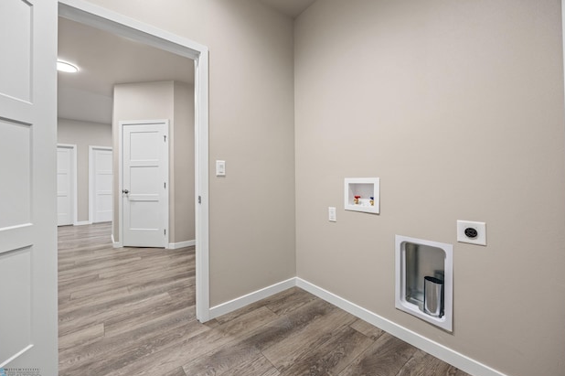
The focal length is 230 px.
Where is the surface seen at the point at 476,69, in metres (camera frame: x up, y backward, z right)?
(0.62, -1.21, 1.00)

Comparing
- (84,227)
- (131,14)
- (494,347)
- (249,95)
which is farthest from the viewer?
(84,227)

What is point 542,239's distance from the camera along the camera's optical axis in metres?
1.06

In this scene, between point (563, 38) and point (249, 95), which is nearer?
point (563, 38)

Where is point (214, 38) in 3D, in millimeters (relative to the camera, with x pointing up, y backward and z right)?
(1153, -1776, -529)

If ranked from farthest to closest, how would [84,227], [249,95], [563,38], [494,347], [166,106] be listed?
[84,227] → [166,106] → [249,95] → [494,347] → [563,38]

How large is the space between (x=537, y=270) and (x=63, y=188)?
26.2ft

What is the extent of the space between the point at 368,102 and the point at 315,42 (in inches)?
33.7

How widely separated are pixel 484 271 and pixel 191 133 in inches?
158

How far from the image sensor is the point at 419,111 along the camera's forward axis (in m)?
1.43

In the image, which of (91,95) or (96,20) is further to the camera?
(91,95)

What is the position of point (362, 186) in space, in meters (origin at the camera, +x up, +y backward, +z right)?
(0.01, -1.81, 0.62)

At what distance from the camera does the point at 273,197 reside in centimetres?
215

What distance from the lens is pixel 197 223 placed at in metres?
1.73

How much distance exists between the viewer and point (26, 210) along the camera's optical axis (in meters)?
1.04

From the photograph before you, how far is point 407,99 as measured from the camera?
1484mm

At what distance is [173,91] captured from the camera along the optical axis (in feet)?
12.3

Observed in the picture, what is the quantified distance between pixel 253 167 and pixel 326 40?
1.25 m

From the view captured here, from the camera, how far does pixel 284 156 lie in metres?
2.23

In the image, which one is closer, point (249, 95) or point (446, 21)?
point (446, 21)

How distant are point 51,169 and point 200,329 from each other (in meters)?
1.34

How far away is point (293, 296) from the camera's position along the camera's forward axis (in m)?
2.11

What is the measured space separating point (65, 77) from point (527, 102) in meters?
5.25
